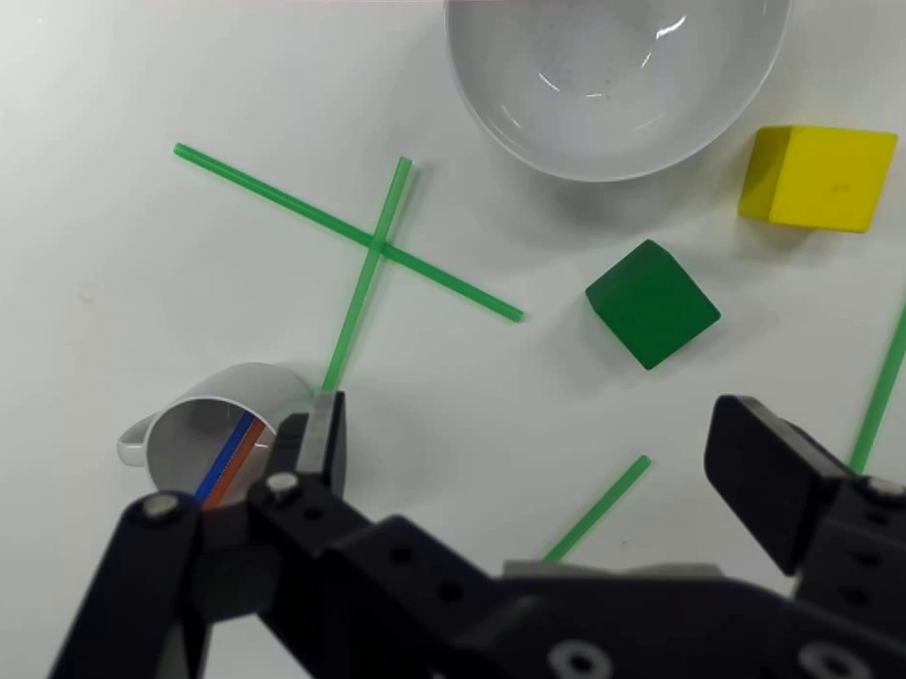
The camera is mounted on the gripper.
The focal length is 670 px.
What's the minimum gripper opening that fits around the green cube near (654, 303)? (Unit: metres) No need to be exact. 0.05 metres
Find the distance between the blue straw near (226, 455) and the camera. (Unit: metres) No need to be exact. 0.43 metres
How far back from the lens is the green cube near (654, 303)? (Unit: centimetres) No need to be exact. 37 centimetres
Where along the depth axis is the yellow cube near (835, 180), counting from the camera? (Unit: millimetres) 337 millimetres
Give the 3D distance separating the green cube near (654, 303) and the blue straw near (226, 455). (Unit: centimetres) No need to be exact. 28 centimetres
